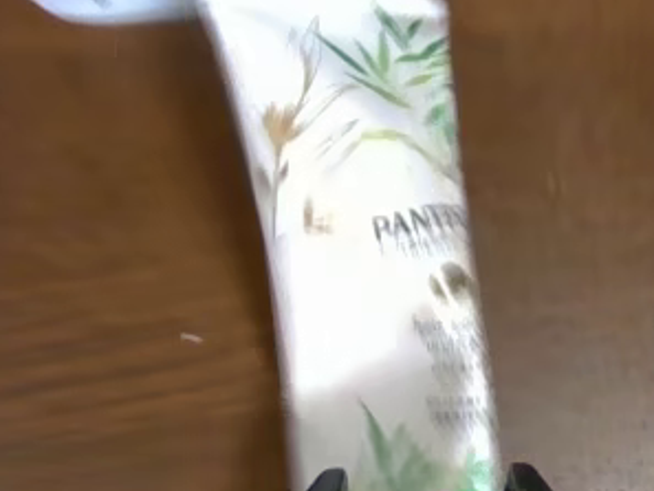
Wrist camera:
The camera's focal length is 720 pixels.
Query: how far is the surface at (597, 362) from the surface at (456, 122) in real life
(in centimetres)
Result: approximately 9.2cm
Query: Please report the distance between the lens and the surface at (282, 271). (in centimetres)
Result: approximately 18.8cm
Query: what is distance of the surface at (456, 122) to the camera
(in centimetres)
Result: approximately 21.8cm
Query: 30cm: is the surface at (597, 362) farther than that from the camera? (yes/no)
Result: no
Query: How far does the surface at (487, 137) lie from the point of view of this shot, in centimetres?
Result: approximately 22.0cm
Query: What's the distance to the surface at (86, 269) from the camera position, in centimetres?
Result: approximately 20.7cm
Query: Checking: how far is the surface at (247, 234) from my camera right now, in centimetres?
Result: approximately 21.2cm
